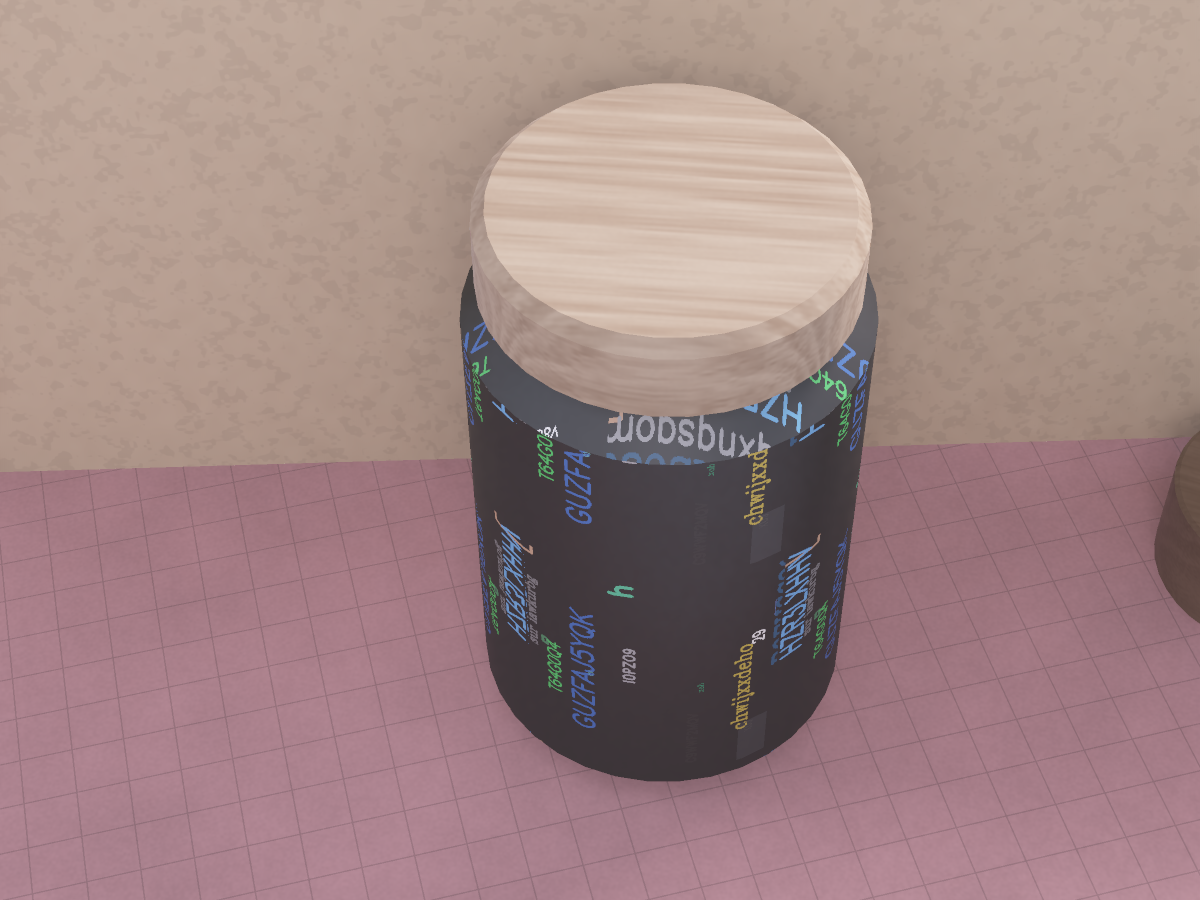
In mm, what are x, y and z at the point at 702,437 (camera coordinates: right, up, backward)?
(14, 2, -290)

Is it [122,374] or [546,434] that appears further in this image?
[122,374]

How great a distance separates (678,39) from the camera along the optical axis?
331 millimetres

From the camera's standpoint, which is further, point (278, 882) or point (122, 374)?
point (122, 374)

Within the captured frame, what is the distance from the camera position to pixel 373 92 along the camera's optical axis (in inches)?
13.25

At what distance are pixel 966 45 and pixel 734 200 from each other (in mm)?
62

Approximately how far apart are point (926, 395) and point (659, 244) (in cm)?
11.8

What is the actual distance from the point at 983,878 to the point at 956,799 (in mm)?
15

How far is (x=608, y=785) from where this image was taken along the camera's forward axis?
14.00 inches

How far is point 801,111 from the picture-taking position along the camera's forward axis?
1.123ft

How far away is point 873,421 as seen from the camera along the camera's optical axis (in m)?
0.40

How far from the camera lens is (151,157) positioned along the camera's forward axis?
345 mm

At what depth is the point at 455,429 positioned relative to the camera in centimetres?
39.7

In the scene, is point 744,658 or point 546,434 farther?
point 744,658

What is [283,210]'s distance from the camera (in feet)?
1.16

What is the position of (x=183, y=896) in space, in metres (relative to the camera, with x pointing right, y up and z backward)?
(-0.066, -0.071, -0.343)

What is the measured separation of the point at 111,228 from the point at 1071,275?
6.42 inches
